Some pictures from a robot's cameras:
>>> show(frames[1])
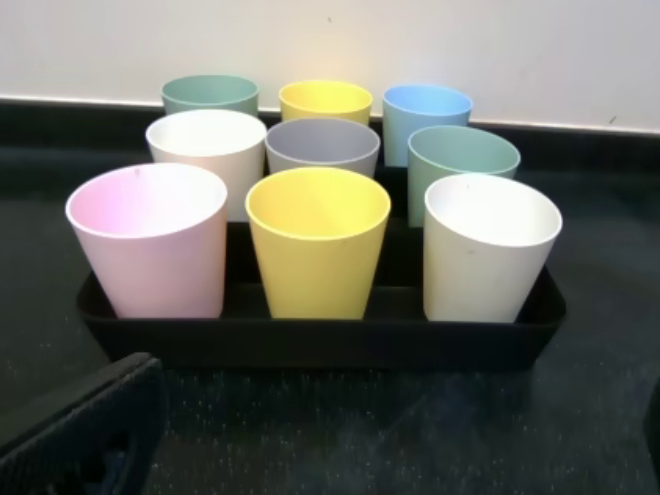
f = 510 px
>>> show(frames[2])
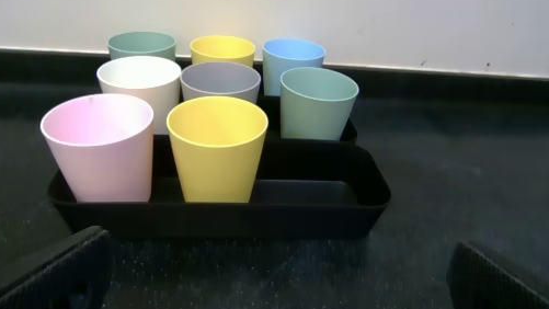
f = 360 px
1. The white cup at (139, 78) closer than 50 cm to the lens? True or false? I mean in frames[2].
true
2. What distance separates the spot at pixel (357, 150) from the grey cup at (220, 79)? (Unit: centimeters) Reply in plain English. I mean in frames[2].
Approximately 15.3 cm.
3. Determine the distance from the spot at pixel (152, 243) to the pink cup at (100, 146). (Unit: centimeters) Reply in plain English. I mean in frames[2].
roughly 8.9 cm
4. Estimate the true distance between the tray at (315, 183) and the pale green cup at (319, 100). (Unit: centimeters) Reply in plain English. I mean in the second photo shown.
My estimate is 8.4 cm.
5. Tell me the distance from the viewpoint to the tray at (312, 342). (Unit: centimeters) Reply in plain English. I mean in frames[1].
I'd say 27.4 cm.
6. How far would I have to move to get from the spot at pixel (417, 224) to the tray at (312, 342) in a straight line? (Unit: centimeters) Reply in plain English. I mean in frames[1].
~12.4 cm
